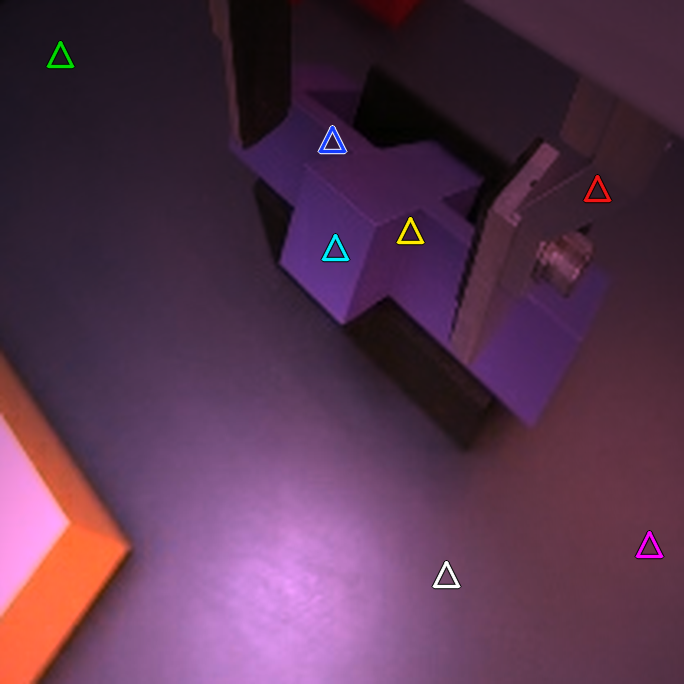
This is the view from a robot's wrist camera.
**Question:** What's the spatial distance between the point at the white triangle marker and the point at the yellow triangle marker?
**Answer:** 108 mm

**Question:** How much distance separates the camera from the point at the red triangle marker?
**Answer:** 95 mm

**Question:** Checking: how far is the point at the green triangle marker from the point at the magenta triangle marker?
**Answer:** 393 mm

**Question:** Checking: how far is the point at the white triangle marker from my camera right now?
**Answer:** 216 mm

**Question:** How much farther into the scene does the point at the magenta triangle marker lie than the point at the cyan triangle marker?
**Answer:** 45 mm

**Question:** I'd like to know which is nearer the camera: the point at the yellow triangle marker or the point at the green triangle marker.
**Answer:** The point at the yellow triangle marker

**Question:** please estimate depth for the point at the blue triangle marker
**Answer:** 198 mm

